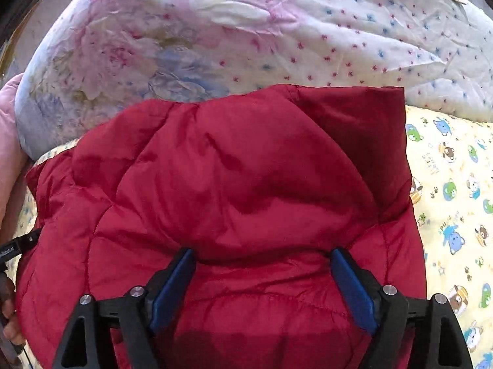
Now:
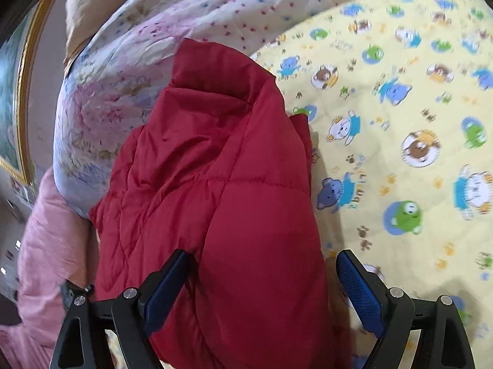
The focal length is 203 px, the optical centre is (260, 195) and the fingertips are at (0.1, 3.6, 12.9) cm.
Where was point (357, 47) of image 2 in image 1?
[441, 175]
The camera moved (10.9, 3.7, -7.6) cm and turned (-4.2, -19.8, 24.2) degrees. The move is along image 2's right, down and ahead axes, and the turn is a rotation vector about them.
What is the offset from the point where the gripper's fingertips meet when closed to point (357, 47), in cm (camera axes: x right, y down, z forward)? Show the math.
Same point in image 1: (441, 175)
Lens distortion: too large to triangulate
Depth by eye ≈ 15.5 cm
Right of the camera ≈ 10.4 cm
Down from the camera ≈ -15.8 cm
From the fingertips = (right, down, depth) - fingertips = (10.4, -15.8, 15.5) - (0.1, 3.6, 12.9) = (10.3, -19.4, 2.6) cm
Between the fingers? no
